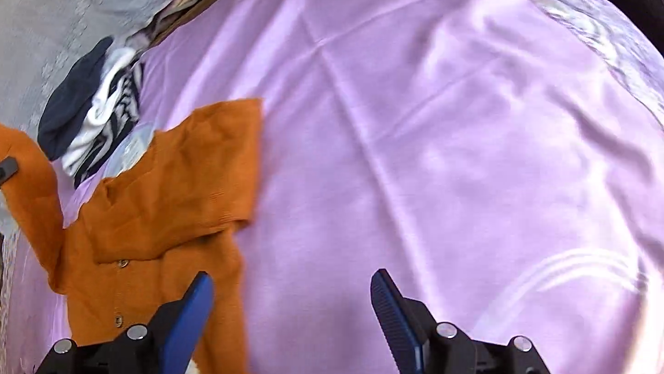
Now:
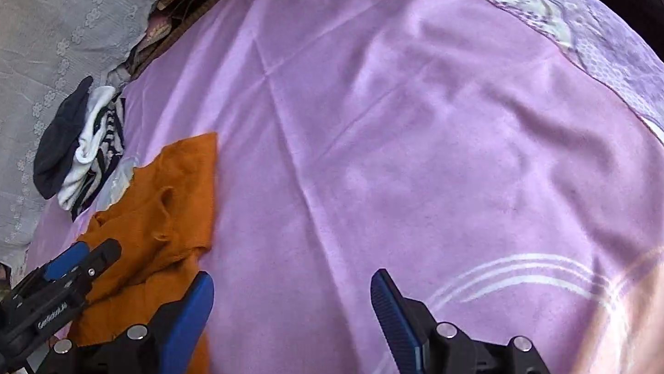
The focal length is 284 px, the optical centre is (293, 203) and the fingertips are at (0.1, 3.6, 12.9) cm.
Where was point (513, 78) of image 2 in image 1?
[573, 85]
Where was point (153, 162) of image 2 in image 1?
[179, 125]
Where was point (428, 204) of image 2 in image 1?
[506, 192]
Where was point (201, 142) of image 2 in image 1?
[244, 107]
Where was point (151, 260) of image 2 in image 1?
[172, 233]
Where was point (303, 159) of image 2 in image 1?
[371, 133]
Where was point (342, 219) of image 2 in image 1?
[420, 199]
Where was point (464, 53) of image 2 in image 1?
[527, 55]
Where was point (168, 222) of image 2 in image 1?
[198, 191]
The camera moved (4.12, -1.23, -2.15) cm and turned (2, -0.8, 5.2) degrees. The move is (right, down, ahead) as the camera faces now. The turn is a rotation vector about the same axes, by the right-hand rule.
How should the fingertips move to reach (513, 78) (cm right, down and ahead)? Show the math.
Match in image 1: (573, 85)
Lens distortion: too large to triangulate
Depth ~ 12.9 cm
Right of the camera ~ 14.3 cm
Down from the camera ~ -8.1 cm
From the fingertips = (right, down, depth) - fingertips = (14.3, -8.1, 12.9) - (0.1, 3.6, 12.9) = (14.2, -11.7, 0.0) cm
Is that point where the fingertips would close? no
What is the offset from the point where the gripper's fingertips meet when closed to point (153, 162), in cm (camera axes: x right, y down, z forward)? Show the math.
Match in image 1: (179, 125)
Lens distortion: too large to triangulate
Depth ~ 29.8 cm
Right of the camera ~ -16.4 cm
Down from the camera ~ -4.8 cm
From the fingertips = (right, down, depth) - fingertips = (-16.4, -4.8, 29.8) - (0.1, 3.6, 12.9) = (-16.5, -8.4, 16.9) cm
Is that point where the fingertips would close? no
